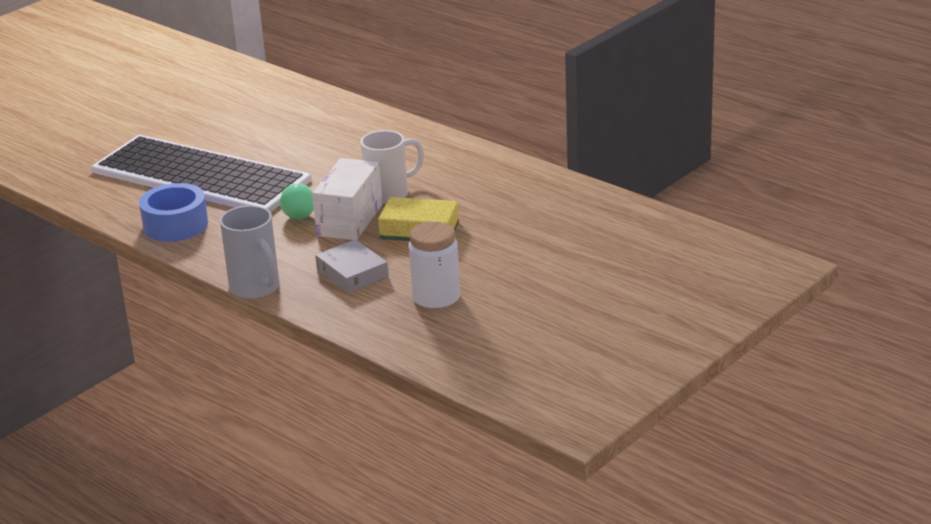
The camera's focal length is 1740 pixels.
Question: what depth is the sponge at (414, 214) at
In centimeters, please. A rough figure will do. Spell it out.
Answer: Two hundred sixty-eight centimetres.

Question: How far does the jar at (434, 265) lie from the point of view of this shot, in centimeters? A rough figure will do. Spell it out.
Answer: Two hundred forty-six centimetres.

Question: If I'm looking through this camera, how far away is the mug at (390, 160), in centimeters? A rough figure will do. Spell it out.
Answer: Two hundred seventy-five centimetres.

Question: So how much further back is point (842, 260) than point (417, 259), then, in centimeters? A rough figure will do. Spell it out.
Answer: One hundred ninety-two centimetres.

Question: Can you estimate how far the sponge at (414, 214) is from the mug at (390, 160), in centimeters? A rough figure will do. Spell it out.
Answer: Twelve centimetres.

Question: What's the camera depth reading for point (329, 266), in centimeters? A rough figure will do. Spell it out.
Answer: Two hundred fifty-eight centimetres.

